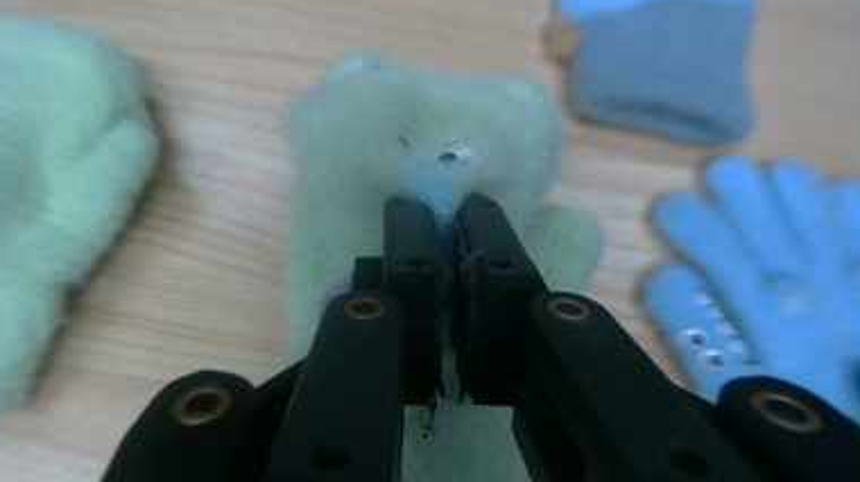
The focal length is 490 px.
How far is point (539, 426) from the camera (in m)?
0.069
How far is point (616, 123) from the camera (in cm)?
16.6
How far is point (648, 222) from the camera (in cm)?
15.9
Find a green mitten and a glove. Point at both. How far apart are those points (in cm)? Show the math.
Green mitten: pixel (35, 152), depth ≈ 13.5 cm
Glove: pixel (757, 306), depth ≈ 14.1 cm
Offset in the image plane ≈ 20.9 cm
Depth offset = 14.1 − 13.5 = 0.6 cm
Total distance = √(offset in the image plane² + depth offset²) = √(20.9² + 0.6²) = 20.9 cm
